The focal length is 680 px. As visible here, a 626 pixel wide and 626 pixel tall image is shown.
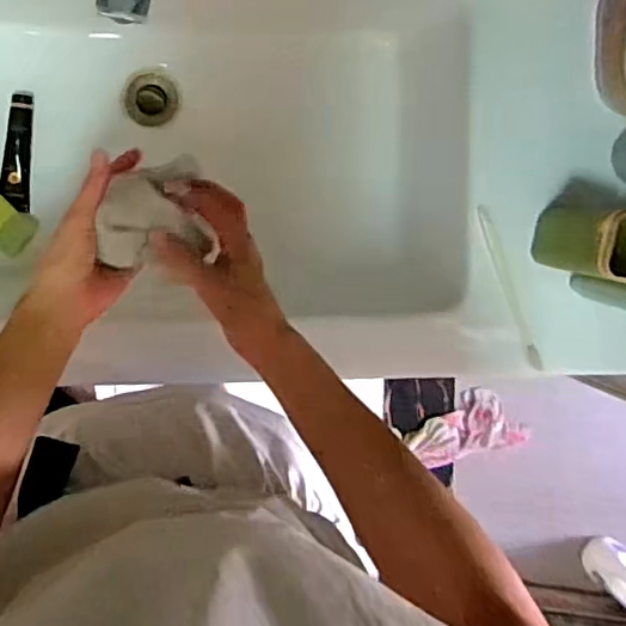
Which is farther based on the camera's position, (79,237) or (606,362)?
(606,362)

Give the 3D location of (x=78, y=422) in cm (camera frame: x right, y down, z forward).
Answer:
(-18.0, 8.2, 51.1)

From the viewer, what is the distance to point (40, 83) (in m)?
0.690

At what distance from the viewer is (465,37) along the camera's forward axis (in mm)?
671

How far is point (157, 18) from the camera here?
694 millimetres

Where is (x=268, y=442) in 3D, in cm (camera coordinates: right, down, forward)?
(-3.9, 10.0, 56.1)

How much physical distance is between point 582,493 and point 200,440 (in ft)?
4.389

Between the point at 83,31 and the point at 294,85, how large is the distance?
246 millimetres

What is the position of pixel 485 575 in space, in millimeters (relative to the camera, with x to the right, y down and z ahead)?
(97, 151, 451)

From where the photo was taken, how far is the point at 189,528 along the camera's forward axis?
37.5cm

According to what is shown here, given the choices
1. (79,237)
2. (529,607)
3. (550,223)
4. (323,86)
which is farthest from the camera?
(323,86)

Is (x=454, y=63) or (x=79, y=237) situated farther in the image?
(x=454, y=63)

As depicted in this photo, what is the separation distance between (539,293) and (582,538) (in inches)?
36.43

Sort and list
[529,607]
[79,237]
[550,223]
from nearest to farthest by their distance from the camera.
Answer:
[529,607]
[79,237]
[550,223]

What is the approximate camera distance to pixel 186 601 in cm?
30.9

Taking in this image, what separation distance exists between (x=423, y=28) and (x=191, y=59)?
253 millimetres

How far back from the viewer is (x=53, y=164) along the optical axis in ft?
2.365

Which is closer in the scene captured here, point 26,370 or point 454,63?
point 26,370

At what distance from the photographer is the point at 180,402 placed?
0.554 m

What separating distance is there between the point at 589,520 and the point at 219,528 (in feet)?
4.735

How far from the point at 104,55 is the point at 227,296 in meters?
0.373

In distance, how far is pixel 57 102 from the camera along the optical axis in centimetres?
70.5

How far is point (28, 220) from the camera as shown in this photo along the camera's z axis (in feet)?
2.195
